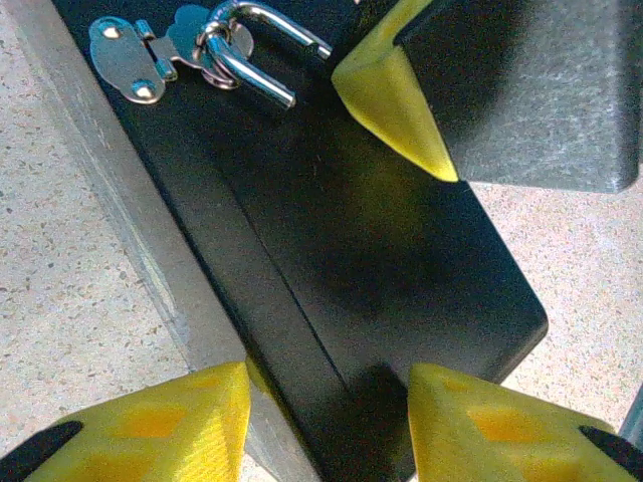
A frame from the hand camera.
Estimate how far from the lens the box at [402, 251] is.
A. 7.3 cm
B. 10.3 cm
B

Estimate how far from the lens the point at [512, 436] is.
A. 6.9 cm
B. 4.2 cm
A

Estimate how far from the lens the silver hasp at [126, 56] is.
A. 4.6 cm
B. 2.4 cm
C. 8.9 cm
C

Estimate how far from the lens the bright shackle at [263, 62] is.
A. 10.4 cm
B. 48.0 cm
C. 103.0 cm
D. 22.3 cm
A

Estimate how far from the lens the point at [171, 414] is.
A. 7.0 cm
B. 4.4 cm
A

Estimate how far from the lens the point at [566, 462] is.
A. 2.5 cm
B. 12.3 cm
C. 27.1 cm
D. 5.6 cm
D

